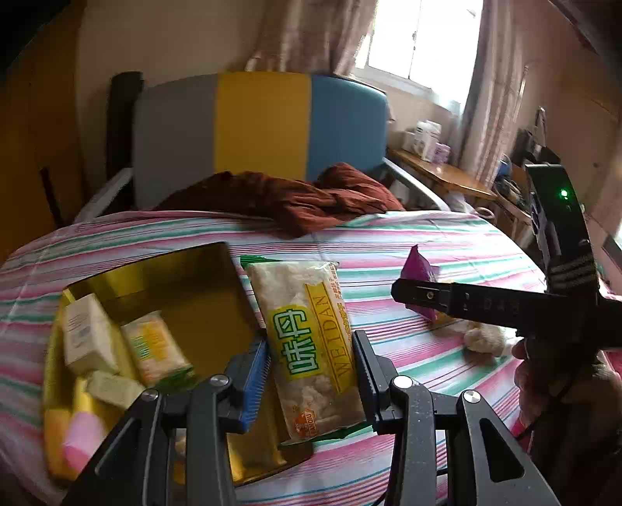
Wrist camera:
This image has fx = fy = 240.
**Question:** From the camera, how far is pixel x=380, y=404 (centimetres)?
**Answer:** It's 7.1 centimetres away.

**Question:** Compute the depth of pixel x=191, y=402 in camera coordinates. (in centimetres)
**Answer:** Approximately 6.3 centimetres.

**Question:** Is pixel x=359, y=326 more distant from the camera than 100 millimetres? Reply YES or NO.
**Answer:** YES

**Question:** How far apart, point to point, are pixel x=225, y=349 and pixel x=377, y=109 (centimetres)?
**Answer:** Around 111.2 centimetres, point to point.

